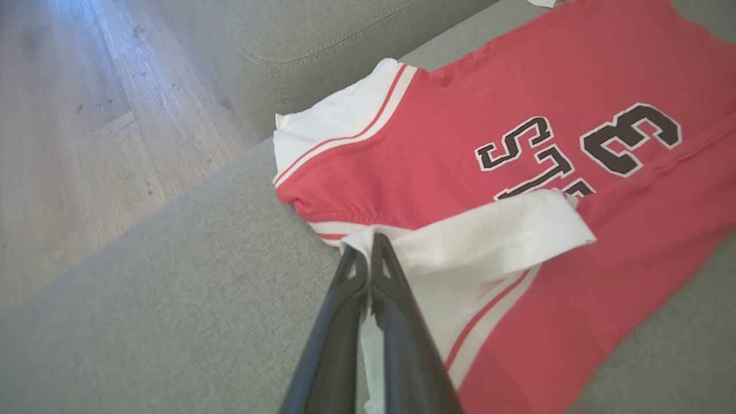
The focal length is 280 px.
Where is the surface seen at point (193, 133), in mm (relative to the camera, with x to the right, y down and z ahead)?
(-468, -230, 742)

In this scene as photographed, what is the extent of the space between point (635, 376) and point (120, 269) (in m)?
0.347

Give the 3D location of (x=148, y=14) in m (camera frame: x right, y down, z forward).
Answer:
(-0.822, -0.767, 0.996)

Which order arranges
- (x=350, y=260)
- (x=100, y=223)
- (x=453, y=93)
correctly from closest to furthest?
(x=350, y=260) < (x=453, y=93) < (x=100, y=223)

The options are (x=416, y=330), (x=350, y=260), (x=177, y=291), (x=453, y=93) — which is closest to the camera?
(x=416, y=330)

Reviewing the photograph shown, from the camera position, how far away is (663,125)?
196mm

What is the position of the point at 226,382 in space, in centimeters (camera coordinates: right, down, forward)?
(-8.3, 9.5, 16.0)

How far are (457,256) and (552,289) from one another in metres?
0.082

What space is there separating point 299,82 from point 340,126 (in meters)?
0.164

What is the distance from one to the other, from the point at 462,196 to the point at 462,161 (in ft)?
0.094

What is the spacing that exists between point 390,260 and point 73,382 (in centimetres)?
24.1

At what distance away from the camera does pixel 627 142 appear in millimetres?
193

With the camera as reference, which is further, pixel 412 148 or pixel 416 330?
pixel 412 148

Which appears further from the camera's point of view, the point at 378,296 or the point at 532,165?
the point at 532,165

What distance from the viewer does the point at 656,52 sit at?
0.756 feet

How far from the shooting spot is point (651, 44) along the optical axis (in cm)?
23.5

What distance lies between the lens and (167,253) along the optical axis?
0.686 ft

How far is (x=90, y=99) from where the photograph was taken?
83.2 centimetres

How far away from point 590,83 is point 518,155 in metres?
0.102

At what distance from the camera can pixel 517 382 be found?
0.467 ft

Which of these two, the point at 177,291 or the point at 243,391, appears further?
the point at 177,291

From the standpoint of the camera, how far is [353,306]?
0.240 ft

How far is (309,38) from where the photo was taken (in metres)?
0.342
